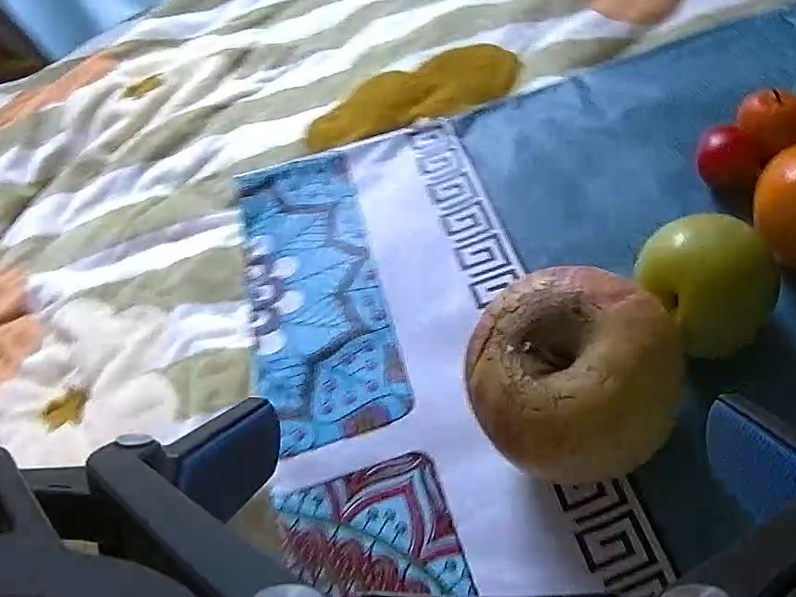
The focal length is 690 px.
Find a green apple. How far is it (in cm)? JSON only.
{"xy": [706, 283], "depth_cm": 23.4}
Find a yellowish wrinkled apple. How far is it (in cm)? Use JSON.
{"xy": [572, 372], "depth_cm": 20.4}
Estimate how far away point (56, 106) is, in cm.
90.0
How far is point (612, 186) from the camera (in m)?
0.34
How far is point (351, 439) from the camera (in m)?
0.27
